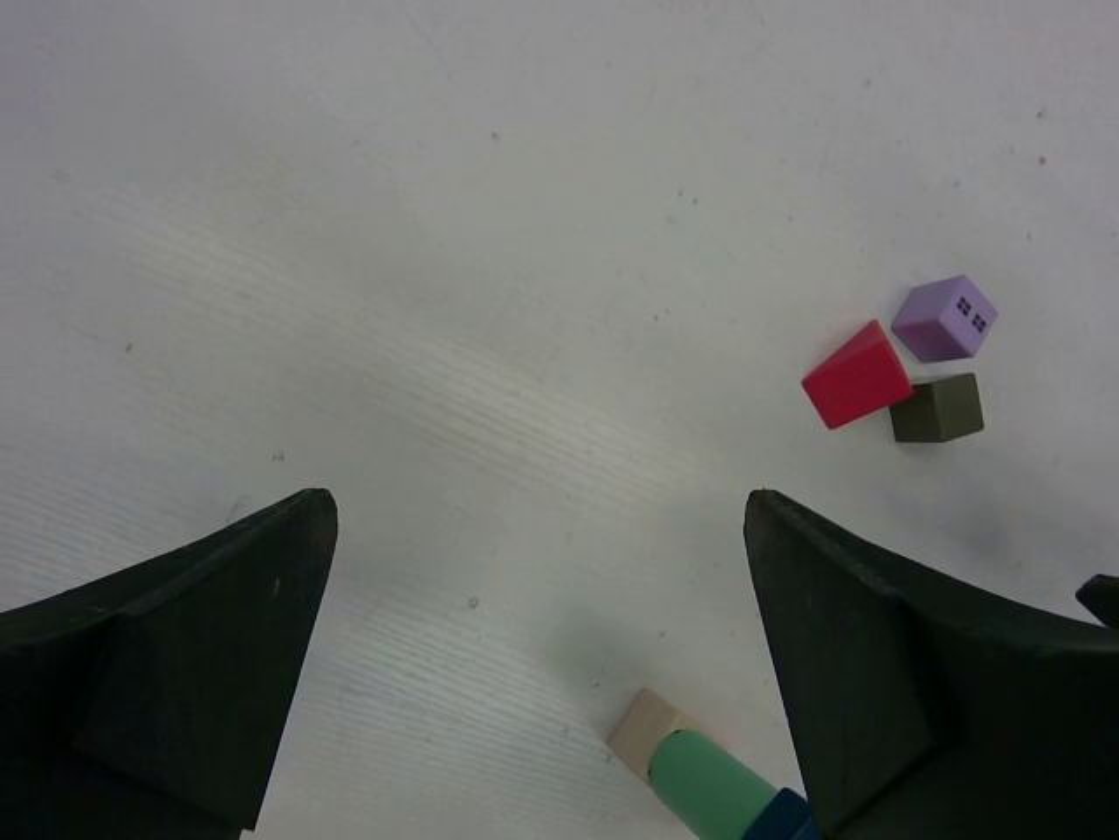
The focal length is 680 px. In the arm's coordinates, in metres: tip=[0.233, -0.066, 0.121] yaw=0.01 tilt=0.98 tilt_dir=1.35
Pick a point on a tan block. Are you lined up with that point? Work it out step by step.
Tan block: at (651, 718)
Going straight down, the gripper lands at: (442, 519)
Offset right in the image ≈ 0.084 m
Offset up in the image ≈ -0.080 m
Image right, in the arm's axes = (cos(yaw), sin(yaw)) = (cos(0.01), sin(0.01)) = (1.000, 0.010)
Image up, in the arm's axes = (-sin(yaw), cos(yaw)) = (-0.010, 1.000)
Move = offset right × image right + offset up × image up = 0.084 × (1.000, 0.010) + (-0.080) × (-0.010, 1.000) = (0.085, -0.079) m
Goal = tip + move = (0.233, -0.066) + (0.085, -0.079) = (0.318, -0.145) m
Distance to move = √(0.085² + (-0.079)²) = 0.116 m
Lined up (within 0.02 m)? 0.116 ≥ 0.02, so no
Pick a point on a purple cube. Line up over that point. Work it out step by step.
Purple cube: at (946, 315)
Going straight down, the gripper lands at: (442, 519)
Offset right in the image ≈ 0.229 m
Offset up in the image ≈ 0.095 m
Image right, in the arm's axes = (cos(yaw), sin(yaw)) = (cos(0.01), sin(0.01)) = (1.000, 0.010)
Image up, in the arm's axes = (-sin(yaw), cos(yaw)) = (-0.010, 1.000)
Move = offset right × image right + offset up × image up = 0.229 × (1.000, 0.010) + 0.095 × (-0.010, 1.000) = (0.228, 0.097) m
Goal = tip + move = (0.233, -0.066) + (0.228, 0.097) = (0.461, 0.031) m
Distance to move = √(0.228² + 0.097²) = 0.248 m
Lined up to begin with (within 0.02 m)? 0.248 ≥ 0.02, so no
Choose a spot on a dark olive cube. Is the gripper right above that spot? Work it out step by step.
Dark olive cube: at (941, 412)
Going straight down, the gripper lands at: (442, 519)
Offset right in the image ≈ 0.227 m
Offset up in the image ≈ 0.049 m
Image right, in the arm's axes = (cos(yaw), sin(yaw)) = (cos(0.01), sin(0.01)) = (1.000, 0.010)
Image up, in the arm's axes = (-sin(yaw), cos(yaw)) = (-0.010, 1.000)
Move = offset right × image right + offset up × image up = 0.227 × (1.000, 0.010) + 0.049 × (-0.010, 1.000) = (0.227, 0.051) m
Goal = tip + move = (0.233, -0.066) + (0.227, 0.051) = (0.460, -0.015) m
Distance to move = √(0.227² + 0.051²) = 0.233 m
Lined up (within 0.02 m)? 0.233 ≥ 0.02, so no
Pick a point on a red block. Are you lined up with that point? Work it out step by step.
Red block: at (861, 380)
Going straight down, the gripper lands at: (442, 519)
Offset right in the image ≈ 0.188 m
Offset up in the image ≈ 0.063 m
Image right, in the arm's axes = (cos(yaw), sin(yaw)) = (cos(0.01), sin(0.01)) = (1.000, 0.010)
Image up, in the arm's axes = (-sin(yaw), cos(yaw)) = (-0.010, 1.000)
Move = offset right × image right + offset up × image up = 0.188 × (1.000, 0.010) + 0.063 × (-0.010, 1.000) = (0.187, 0.065) m
Goal = tip + move = (0.233, -0.066) + (0.187, 0.065) = (0.420, -0.001) m
Distance to move = √(0.187² + 0.065²) = 0.198 m
Lined up (within 0.02 m)? 0.198 ≥ 0.02, so no
